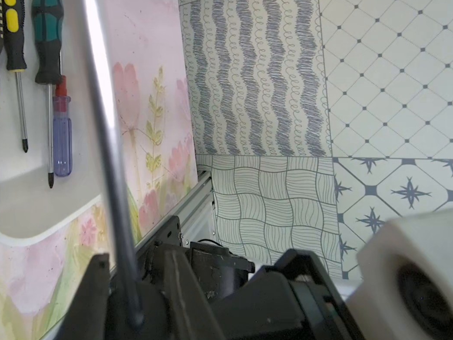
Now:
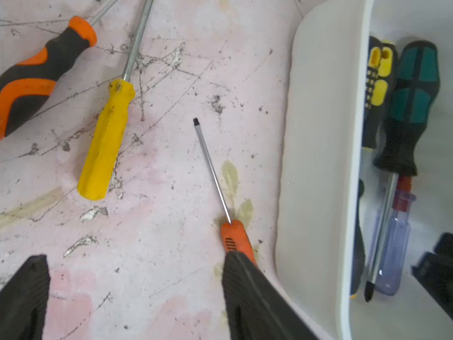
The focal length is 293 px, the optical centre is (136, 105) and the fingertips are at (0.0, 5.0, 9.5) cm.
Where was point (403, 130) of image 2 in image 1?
[45, 48]
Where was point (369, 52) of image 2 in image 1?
out of view
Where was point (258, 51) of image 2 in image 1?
out of view
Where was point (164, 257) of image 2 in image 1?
out of view
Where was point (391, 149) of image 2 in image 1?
[42, 66]
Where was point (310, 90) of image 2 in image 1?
out of view
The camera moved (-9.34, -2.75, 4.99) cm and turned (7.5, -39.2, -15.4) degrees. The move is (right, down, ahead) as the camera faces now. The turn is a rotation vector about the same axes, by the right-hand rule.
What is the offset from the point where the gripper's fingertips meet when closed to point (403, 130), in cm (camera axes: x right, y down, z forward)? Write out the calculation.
Same point in image 1: (45, 48)
Lens distortion: small
Corrected for the turn = (45, 48) rotated by (-7.5, 39.2, 15.4) degrees = (266, 92)
Parallax in x = 266 - 403 = -137 px
Pixels from centre = 266 - 136 = 130 px
Depth = (focal length * move right - pixels from centre * move ahead) / parallax = (293 * (-9.34) - 130 * 4.99) / (-137) = (-2736.62 - 648.7) / (-137) = -3385.32 / (-137) = 24.7 cm
Right of the camera ~ 22.7 cm
Down from the camera ~ 2.0 cm
Offset = (right, down, depth) - fingertips = (22.7, 2.0, 24.7) - (0.0, 5.0, 9.5) = (22.7, -3.0, 15.2) cm
Would the fingertips close on that exact spot? no
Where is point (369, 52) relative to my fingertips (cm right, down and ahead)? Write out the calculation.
Same point in image 1: out of view, so can't triangulate
Estimated depth ~ 21.7 cm
Right of the camera ~ 17.4 cm
Down from the camera ~ -3.6 cm
Offset = (right, down, depth) - fingertips = (17.4, -3.6, 21.7) - (0.0, 5.0, 9.5) = (17.4, -8.6, 12.2) cm
Would the fingertips close on that exact spot? no
